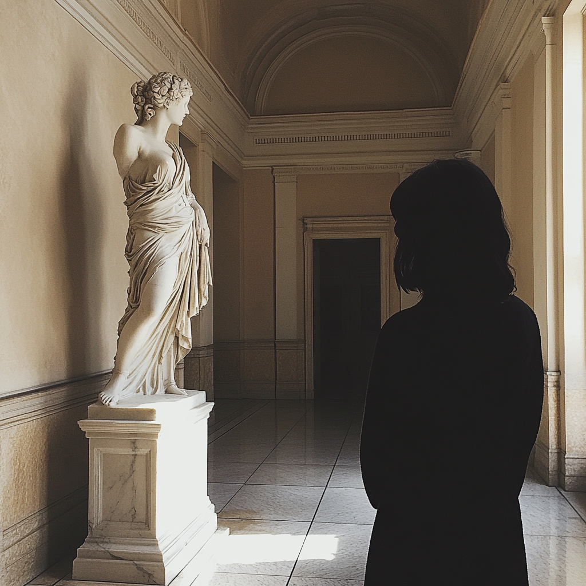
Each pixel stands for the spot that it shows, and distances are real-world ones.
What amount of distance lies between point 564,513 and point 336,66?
9145 mm

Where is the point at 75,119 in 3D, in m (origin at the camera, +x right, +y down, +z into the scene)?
(-1.63, -1.30, 4.73)

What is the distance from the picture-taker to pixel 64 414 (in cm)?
435

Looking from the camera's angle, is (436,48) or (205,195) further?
(436,48)

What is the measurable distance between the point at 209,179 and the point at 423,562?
8431mm

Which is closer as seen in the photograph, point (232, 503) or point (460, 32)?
point (232, 503)

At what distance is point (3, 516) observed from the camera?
11.9 ft

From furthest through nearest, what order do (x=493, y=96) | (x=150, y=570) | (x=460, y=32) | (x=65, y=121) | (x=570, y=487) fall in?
(x=460, y=32), (x=493, y=96), (x=570, y=487), (x=65, y=121), (x=150, y=570)

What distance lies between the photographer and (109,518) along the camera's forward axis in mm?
3738

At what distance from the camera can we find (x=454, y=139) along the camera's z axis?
11273 millimetres

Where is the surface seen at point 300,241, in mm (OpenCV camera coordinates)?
(143, -961, 11719)

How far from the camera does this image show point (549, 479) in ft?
18.3

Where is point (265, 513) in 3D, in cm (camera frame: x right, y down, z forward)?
(-22, 172, 493)

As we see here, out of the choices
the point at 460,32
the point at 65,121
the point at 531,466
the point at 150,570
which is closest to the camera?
the point at 150,570

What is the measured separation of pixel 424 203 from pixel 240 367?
10349mm

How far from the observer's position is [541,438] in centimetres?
596

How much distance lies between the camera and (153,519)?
3.67m

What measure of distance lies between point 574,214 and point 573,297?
2.35ft

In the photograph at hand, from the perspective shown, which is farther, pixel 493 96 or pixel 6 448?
pixel 493 96

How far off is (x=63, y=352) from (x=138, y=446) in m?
1.12

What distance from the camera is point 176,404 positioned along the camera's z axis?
12.9 ft

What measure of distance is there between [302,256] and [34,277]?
25.7ft

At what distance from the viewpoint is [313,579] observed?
145 inches
